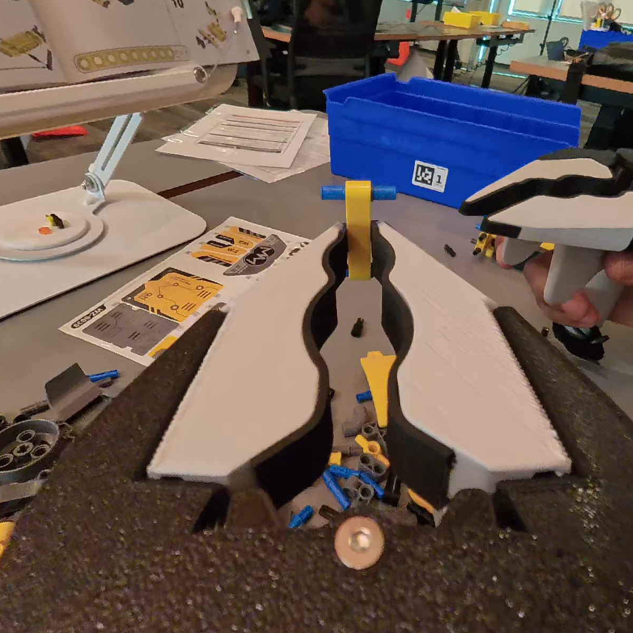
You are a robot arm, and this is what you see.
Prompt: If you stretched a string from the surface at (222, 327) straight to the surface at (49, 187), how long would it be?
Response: 48.3 cm

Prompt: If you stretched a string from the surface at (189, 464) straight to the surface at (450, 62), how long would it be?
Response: 456.3 cm

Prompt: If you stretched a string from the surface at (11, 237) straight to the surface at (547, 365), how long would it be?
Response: 41.9 cm

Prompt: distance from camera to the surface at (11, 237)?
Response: 37.3 cm

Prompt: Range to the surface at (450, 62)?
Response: 368.5 cm

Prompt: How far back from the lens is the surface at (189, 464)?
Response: 7.0 cm

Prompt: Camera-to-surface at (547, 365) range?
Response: 7.9 cm

